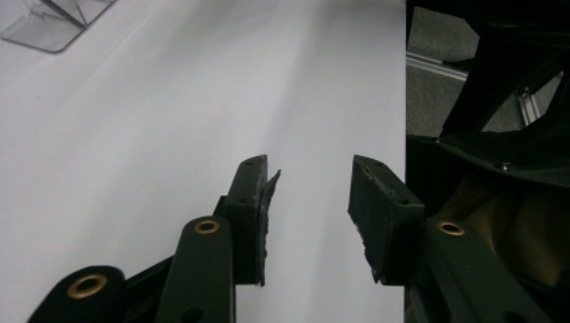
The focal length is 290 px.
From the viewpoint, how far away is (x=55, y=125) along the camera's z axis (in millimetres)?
220

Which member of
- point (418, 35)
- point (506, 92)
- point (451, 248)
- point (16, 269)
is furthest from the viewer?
point (418, 35)

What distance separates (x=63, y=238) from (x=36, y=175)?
0.054 m

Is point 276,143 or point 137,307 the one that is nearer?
point 137,307

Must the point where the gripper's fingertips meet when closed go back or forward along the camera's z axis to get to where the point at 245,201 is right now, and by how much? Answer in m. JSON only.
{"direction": "back", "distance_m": 0.036}

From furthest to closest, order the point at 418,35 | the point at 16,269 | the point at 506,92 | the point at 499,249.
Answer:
1. the point at 418,35
2. the point at 506,92
3. the point at 499,249
4. the point at 16,269

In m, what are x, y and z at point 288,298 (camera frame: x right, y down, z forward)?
(0.002, 0.084, 0.179)

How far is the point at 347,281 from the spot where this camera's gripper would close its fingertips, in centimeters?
10.7

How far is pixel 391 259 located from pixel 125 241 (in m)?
0.170

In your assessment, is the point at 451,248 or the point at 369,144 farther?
the point at 369,144

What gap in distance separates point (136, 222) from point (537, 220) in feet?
1.145

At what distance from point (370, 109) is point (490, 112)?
0.930 feet

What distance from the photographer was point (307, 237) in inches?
7.86

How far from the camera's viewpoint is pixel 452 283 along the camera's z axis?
2.14 inches

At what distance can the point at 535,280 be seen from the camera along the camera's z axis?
0.794 feet

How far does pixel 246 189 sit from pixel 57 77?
254 millimetres

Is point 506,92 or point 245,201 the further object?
point 506,92

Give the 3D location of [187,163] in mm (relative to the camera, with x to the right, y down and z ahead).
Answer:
(-73, 1, 217)

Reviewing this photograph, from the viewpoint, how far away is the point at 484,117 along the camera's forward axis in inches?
17.33

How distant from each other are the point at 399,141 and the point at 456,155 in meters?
0.148

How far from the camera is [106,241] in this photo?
0.183 meters

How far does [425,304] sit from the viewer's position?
6.6cm

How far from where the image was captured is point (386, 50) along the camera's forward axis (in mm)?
314

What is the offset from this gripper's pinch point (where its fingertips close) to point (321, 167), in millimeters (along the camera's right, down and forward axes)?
(19, -3, 116)

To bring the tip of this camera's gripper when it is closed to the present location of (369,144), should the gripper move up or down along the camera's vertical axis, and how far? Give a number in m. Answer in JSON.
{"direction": "up", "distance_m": 0.022}

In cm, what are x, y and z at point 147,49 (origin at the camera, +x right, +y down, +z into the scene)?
(-12.9, -10.5, 27.2)

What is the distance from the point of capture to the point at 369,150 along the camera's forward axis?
24.4cm
